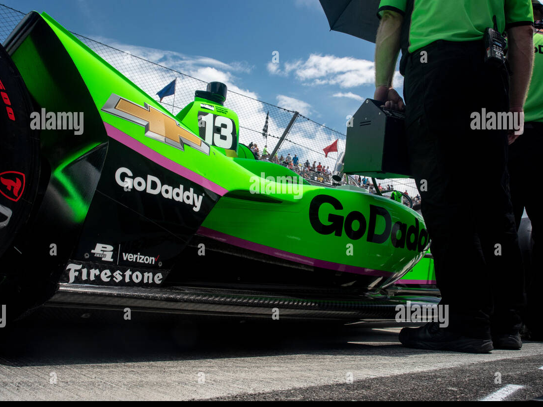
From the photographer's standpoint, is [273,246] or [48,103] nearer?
[48,103]

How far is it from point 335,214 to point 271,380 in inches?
48.4

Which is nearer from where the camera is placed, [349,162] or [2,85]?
[2,85]

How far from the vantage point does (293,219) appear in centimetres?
206

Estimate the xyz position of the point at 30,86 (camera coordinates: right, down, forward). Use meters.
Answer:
(-0.90, -0.44, 1.46)

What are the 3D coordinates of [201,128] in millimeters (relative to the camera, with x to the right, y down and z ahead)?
(-548, -589, 3060)

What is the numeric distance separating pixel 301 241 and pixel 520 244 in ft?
6.74

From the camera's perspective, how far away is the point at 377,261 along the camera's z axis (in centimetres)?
247

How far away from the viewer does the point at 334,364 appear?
144 centimetres

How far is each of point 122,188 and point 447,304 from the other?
1.55 m

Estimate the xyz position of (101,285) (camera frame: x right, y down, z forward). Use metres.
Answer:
(-0.60, 0.29, 1.37)

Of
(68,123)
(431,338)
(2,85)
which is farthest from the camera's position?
(431,338)

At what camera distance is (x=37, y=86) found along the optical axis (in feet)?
4.75

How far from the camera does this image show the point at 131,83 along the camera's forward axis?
1.55 metres

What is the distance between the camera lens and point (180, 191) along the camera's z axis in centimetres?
159

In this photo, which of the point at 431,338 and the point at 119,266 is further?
the point at 431,338

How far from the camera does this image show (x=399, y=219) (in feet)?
8.44

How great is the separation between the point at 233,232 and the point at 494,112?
1.38 metres

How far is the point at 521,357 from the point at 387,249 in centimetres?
94

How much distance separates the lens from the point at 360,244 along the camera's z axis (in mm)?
2338

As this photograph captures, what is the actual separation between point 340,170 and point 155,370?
87.8 inches

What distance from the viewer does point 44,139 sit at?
138cm

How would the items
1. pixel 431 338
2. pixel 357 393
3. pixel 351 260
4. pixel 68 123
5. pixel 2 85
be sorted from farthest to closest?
pixel 351 260 → pixel 431 338 → pixel 68 123 → pixel 2 85 → pixel 357 393
